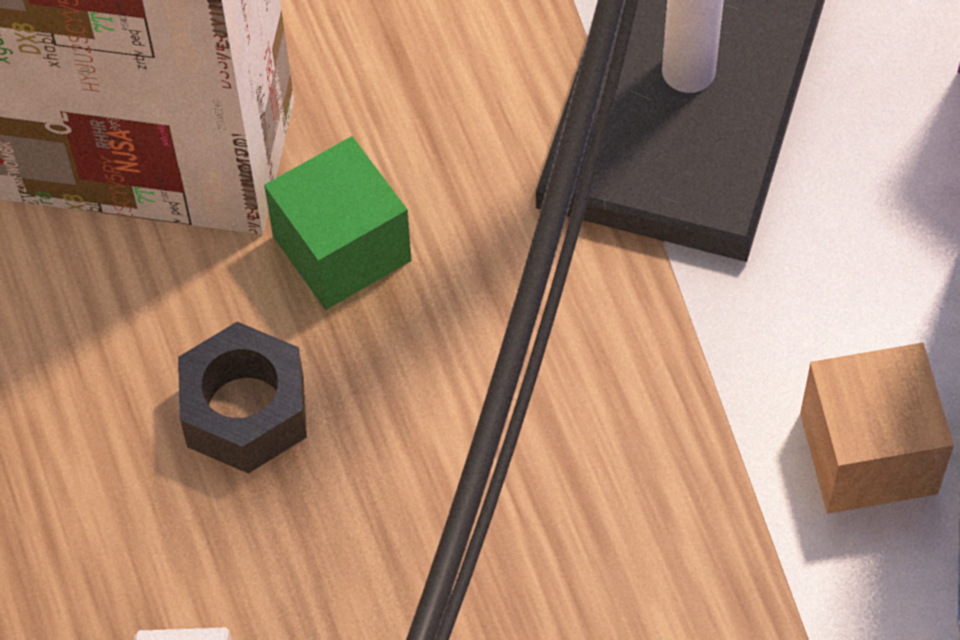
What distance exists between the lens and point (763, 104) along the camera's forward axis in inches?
35.34

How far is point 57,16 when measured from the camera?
0.80 metres

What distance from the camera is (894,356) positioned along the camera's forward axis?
0.83 metres

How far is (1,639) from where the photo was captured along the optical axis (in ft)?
2.72

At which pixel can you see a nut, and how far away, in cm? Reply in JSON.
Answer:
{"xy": [232, 364], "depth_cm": 86.0}

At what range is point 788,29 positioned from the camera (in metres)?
0.91

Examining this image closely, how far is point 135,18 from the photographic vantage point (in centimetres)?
79.0

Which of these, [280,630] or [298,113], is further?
[298,113]

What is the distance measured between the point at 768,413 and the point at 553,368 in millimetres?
71

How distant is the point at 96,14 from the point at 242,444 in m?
0.14

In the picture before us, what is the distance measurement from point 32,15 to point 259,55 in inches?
3.11

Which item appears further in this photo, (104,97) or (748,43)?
(748,43)

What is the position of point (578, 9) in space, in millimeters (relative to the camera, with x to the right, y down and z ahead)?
(34, -108, 935)

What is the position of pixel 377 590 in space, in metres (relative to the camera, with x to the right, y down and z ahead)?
(-0.032, 0.084, 0.834)

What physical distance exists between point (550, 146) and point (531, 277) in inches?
9.73

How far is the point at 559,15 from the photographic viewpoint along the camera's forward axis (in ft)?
3.07

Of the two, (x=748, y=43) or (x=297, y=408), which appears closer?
(x=297, y=408)

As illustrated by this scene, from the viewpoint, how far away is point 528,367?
0.71 metres

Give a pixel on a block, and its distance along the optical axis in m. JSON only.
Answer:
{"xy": [339, 222], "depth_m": 0.858}
